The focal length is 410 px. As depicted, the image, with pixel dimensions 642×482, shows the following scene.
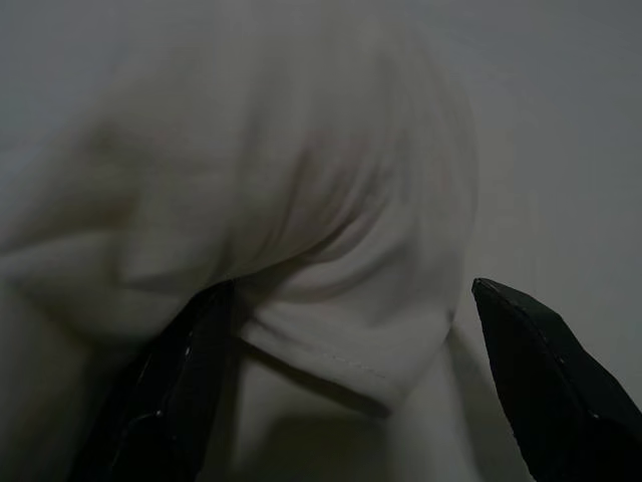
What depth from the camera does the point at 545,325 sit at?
0.264 feet

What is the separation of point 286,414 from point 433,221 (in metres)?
0.07

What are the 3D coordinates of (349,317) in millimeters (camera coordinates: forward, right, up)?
(108, 8, -22)

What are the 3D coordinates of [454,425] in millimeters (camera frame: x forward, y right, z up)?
(107, 36, -50)

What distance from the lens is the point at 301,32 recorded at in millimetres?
92

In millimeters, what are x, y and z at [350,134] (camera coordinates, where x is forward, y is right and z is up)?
(96, 7, 24)

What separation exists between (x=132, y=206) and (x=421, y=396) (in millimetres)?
85

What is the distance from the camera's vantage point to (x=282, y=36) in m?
0.09

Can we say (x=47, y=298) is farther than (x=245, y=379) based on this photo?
No

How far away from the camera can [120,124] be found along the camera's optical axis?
0.212ft

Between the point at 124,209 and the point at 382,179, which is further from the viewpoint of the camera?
the point at 382,179

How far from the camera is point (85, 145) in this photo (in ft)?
0.21

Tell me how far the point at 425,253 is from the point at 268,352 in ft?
0.17

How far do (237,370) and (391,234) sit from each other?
5.5 centimetres

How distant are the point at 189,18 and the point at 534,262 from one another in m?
0.13

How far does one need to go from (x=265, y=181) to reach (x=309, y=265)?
0.03m

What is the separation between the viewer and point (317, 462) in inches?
3.85

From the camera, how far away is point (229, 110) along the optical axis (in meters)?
0.07

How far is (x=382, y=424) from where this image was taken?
103 mm

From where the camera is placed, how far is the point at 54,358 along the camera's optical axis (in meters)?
0.06

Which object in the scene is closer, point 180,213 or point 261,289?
point 180,213
